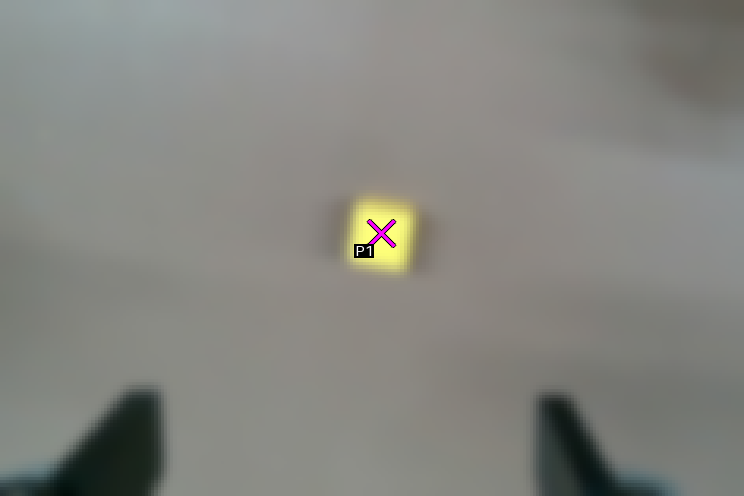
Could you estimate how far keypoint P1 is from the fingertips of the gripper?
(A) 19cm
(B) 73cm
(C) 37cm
C
